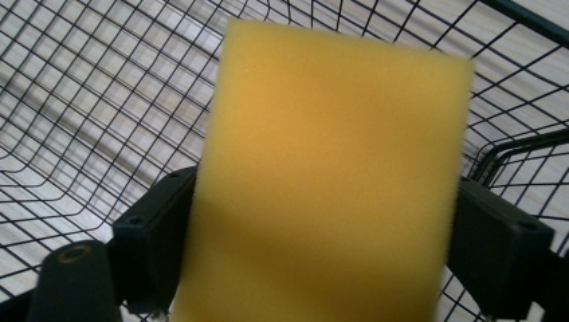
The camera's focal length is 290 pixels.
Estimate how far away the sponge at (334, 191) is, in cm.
6.8
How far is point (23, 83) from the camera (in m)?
0.161
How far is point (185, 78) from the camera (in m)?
0.155
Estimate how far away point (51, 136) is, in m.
0.157
